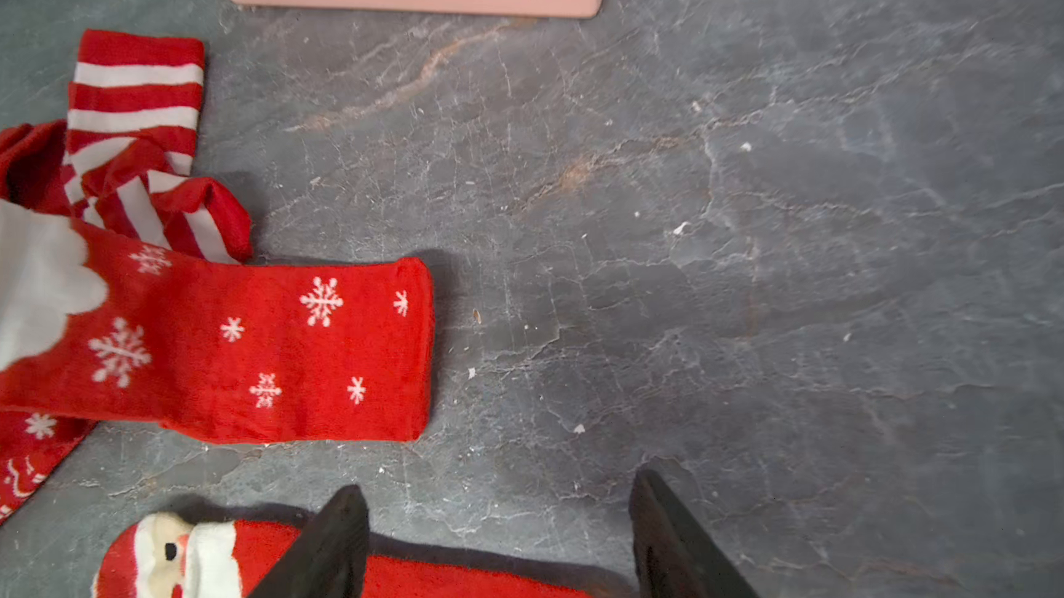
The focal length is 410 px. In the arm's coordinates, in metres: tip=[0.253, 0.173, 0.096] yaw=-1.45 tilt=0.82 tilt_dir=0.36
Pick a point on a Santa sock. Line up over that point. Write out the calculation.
Santa sock: pixel (98, 327)
Going straight down, the gripper lands at: (546, 479)
Offset right in the picture ≈ -0.186 m
Offset up in the picture ≈ 0.056 m
Picture right, in the arm's axes = (cos(yaw), sin(yaw)) = (cos(-1.45), sin(-1.45)) = (0.121, -0.993)
Picture up, in the arm's axes = (-sin(yaw), cos(yaw)) = (0.993, 0.121)
Move = offset right * picture right + offset up * picture up = -0.186 * (0.121, -0.993) + 0.056 * (0.993, 0.121) = (0.033, 0.191) m
New position = tip + move = (0.253, 0.173) + (0.033, 0.191) = (0.286, 0.364) m
Distance to move = sqrt(0.033^2 + 0.191^2) = 0.194 m
Lined up to begin with (within 0.02 m)? 0.194 >= 0.02, so no
